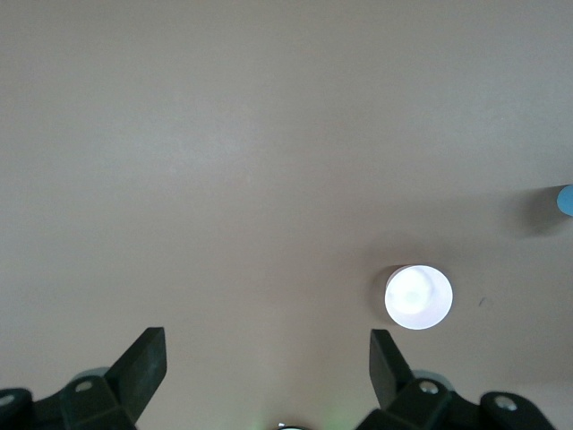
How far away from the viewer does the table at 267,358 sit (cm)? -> Approx. 68.6 centimeters.
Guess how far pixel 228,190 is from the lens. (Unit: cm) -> Approx. 64.2 centimeters.
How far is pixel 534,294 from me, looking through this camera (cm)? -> Approx. 64.5 centimeters.
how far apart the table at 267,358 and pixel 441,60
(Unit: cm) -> Approx. 63.7 centimeters.
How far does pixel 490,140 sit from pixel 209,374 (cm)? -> Approx. 69.2 centimeters.
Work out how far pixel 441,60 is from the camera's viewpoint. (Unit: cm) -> Approx. 59.4 centimeters.
